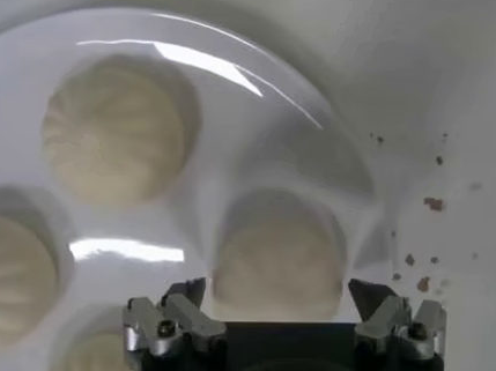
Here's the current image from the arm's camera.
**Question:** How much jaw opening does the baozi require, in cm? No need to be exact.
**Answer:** 8 centimetres

